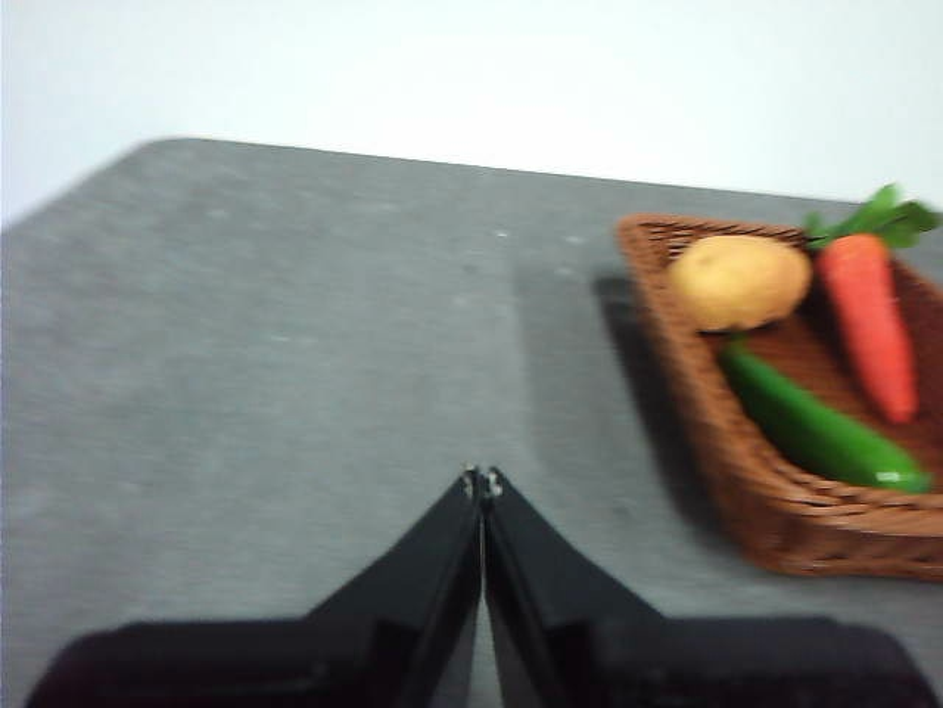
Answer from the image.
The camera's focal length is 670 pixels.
1. A horizontal line sweeps down the photo from the top edge. Which of the tan potato or the pepper @ (833,446) does it touch first?
the tan potato
2. Which way, right or left, should you tell someone standing in front of the camera and facing it to turn so the basket @ (797,522) is straight ahead?
left
3. To hide the part of the basket @ (797,522), which half of the photo should you cover, the left or right?
right
4. Placing a thin print of this photo face up on a lightbox and looking down, which side would the orange-red carrot appear on: right or left?
right
5. If the items were listed from top to bottom as they appear in the image, would the tan potato come before the pepper @ (833,446)?
yes
